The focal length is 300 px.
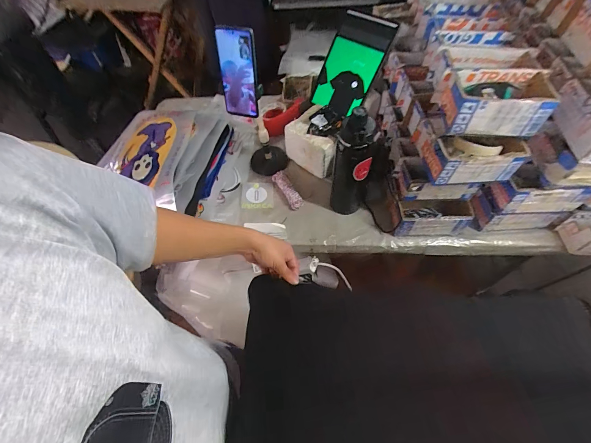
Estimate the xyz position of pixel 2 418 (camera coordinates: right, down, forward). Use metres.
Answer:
(-0.151, 0.102, 0.153)

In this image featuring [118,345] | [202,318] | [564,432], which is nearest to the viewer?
[118,345]

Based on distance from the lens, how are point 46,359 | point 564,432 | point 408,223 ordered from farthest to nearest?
point 408,223 > point 564,432 > point 46,359

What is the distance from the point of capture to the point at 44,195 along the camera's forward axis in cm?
21.4

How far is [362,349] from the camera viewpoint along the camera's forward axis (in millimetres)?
570

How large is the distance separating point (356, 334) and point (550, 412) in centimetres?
30.7

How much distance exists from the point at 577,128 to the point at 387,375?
545 mm

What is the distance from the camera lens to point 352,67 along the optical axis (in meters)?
0.801

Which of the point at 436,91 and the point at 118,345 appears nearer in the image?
the point at 118,345

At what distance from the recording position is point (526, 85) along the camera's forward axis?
550mm

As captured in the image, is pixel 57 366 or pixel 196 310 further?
pixel 196 310

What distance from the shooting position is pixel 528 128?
20.49 inches

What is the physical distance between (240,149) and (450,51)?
603 millimetres

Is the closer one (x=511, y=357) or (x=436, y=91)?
(x=511, y=357)

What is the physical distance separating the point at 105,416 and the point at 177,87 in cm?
258.6

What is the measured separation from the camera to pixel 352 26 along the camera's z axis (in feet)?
2.627

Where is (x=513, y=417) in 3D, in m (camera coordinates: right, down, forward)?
(0.343, 0.308, 0.465)

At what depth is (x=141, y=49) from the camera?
6.306ft

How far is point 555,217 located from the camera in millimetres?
666

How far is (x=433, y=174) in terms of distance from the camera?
58.4 cm

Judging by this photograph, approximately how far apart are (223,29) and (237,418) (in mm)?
720

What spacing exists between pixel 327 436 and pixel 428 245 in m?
0.457

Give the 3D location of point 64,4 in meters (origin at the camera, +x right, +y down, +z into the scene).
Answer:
(-1.493, -1.402, 1.916)
